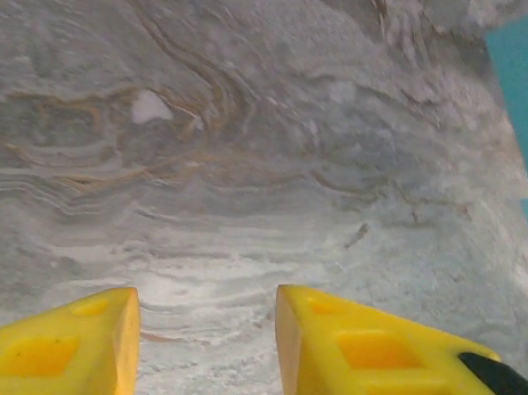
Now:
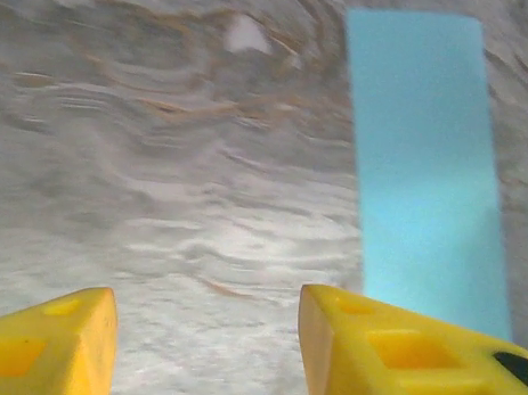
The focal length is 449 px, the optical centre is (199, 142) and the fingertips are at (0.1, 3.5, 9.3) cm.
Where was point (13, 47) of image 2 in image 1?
out of view
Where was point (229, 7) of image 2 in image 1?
[131, 85]
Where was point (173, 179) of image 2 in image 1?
[96, 242]
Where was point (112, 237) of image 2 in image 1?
[43, 301]
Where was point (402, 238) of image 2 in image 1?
[319, 265]
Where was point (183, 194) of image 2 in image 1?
[105, 254]
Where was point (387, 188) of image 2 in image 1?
[297, 222]
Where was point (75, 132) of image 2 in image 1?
[0, 212]
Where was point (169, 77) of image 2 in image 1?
[82, 153]
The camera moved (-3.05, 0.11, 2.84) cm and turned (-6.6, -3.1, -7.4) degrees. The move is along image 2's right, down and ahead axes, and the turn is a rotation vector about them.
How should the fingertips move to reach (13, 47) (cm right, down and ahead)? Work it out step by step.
Same point in image 1: out of view, so can't triangulate
Depth ≈ 16.6 cm
Right of the camera = (x − centre x) × depth ÷ focal length = (13 − 199) × 16.6 ÷ 449 = -6.9 cm
Down from the camera = (y − centre y) × depth ÷ focal length = (47 − 142) × 16.6 ÷ 449 = -3.5 cm
Offset = (right, down, depth) − fingertips = (-6.9, -3.5, 16.6) − (0.1, 3.5, 9.3) = (-7.0, -7.0, 7.3) cm
Between the fingers? no
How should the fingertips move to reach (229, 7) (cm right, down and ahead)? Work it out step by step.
Same point in image 1: (131, 85)
Lens distortion: small
With the camera's turn undone = (131, 85) rotated by (6.6, 3.1, 7.4) degrees = (166, 25)
Shift in x = 166 − 229 = -63 px
Pixels from centre = 166 − 199 = -33 px
Depth = (focal length × move right − pixels from centre × move ahead) ÷ shift = (449 × (-3.05) − (-33) × 2.84) ÷ (-63) = (-1369.45 − (-93.72)) ÷ (-63) = -1275.73 ÷ (-63) = 20.2 cm
Right of the camera = (x − centre x) × depth ÷ focal length = (229 − 199) × 20.2 ÷ 449 = 1.3 cm
Down from the camera = (y − centre y) × depth ÷ focal length = (7 − 142) × 20.2 ÷ 449 = -6.1 cm
Offset = (right, down, depth) − fingertips = (1.3, -6.1, 20.2) − (0.1, 3.5, 9.3) = (1.2, -9.6, 10.9) cm
Between the fingers? no
